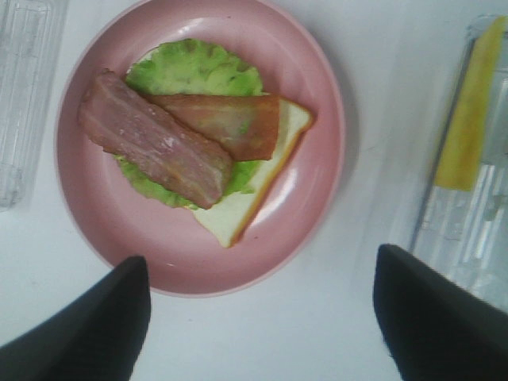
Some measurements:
From the fingertips, how far forward (along the gripper axis) is the plate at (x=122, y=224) (cm)? Leave out the unit.
17.3
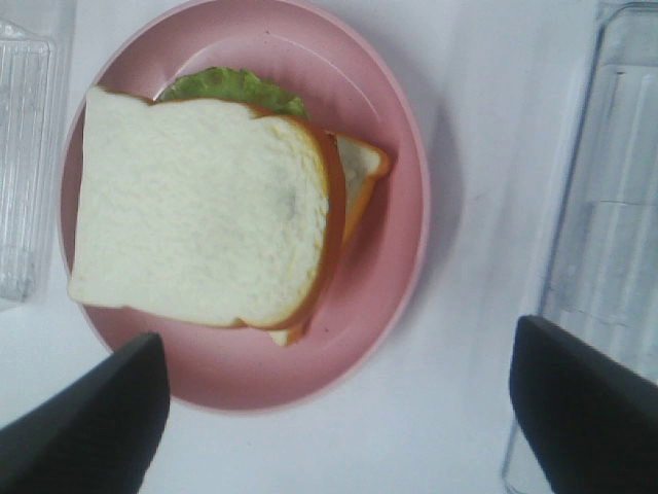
From the fingertips, how far forward (along the gripper axis) is the plate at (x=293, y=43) (cm)? Leave out the unit.
17.6
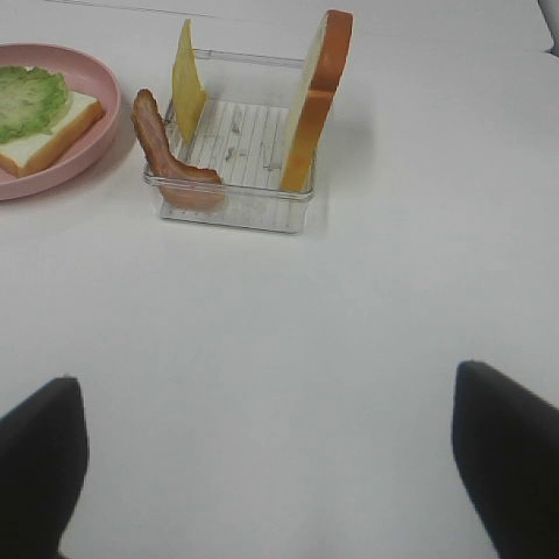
From the fingertips, how far forward (along the gripper axis) is the bread slice at (x=328, y=49) (cm)? Leave out the unit.
34.0
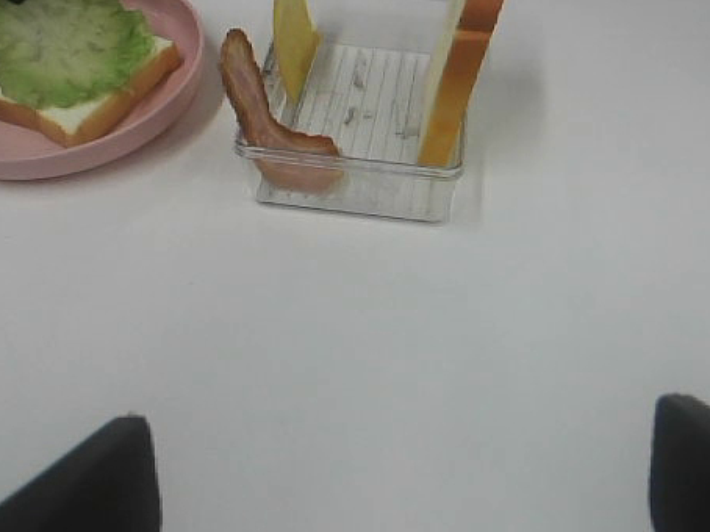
From the fingertips, how far forward (along the gripper axis) is the bread slice at (x=77, y=124) (cm)? Leave out the unit.
38.4
